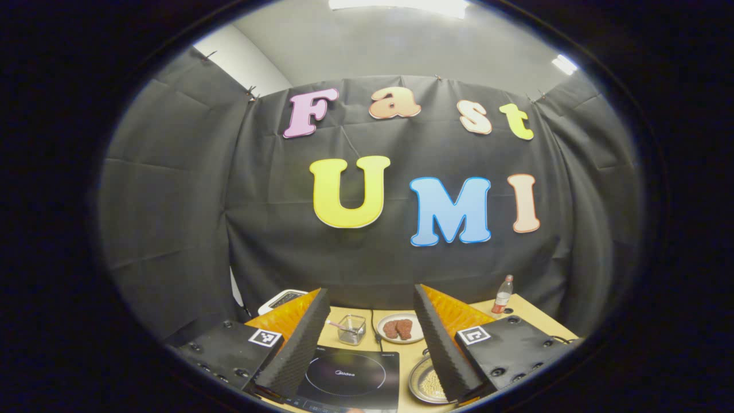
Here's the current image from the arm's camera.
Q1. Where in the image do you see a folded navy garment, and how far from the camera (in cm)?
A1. can't see any folded navy garment

Q2. In this photo, does the spot at (424, 195) lie less than 30 cm from the point the shot was taken from? Yes or no?
A2. no

Q3. Where along the depth axis is the plate @ (401, 328), counting from the camera (cm)?
A3. 56.8

Q4. Locate the bottle and estimate the distance from the camera (cm).
A4. (503, 293), 51.5 cm

Q5. How far back from the lens is the spot at (241, 121) (cm)?
A5. 82.3

